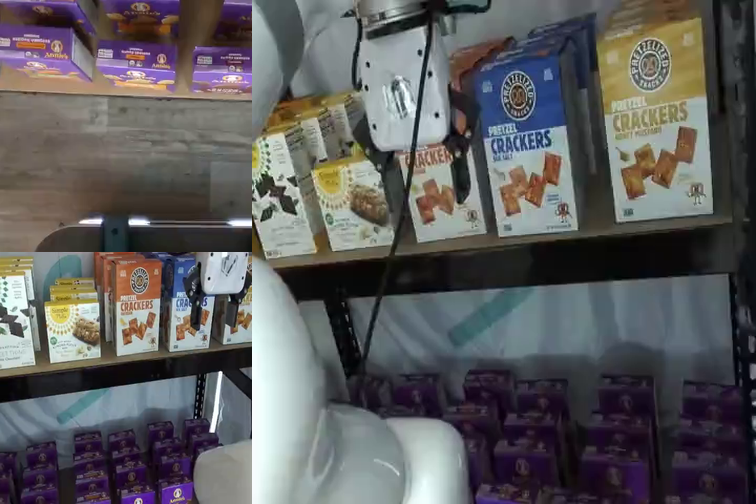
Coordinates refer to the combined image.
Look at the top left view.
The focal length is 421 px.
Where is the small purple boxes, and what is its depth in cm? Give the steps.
Position in the image: (136, 66)
Edges: (97, 60), (175, 65)
Span in pixels = √((175 - 97)² + (65 - 60)²) = 78 px
Actual span ≈ 13.4 cm
Depth = focal length × actual span / span in pixels = 421 × 13.4 / 78 = 72.3 cm
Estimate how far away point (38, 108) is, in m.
1.006
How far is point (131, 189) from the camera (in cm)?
100.3
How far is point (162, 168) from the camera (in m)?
1.001
